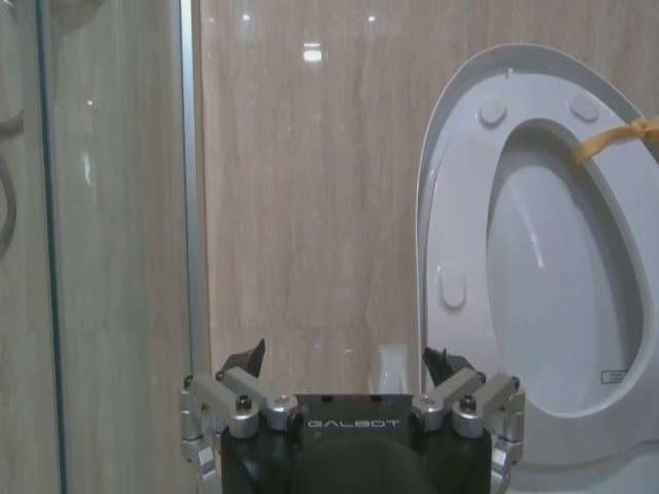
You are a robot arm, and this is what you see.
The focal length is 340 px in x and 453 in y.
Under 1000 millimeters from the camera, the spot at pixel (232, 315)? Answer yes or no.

Yes.

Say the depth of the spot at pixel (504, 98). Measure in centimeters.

49.1

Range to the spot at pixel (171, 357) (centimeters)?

72.2

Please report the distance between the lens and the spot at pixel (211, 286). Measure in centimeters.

75.7

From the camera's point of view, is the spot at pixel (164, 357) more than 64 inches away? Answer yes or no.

No.

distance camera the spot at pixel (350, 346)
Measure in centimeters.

75.8

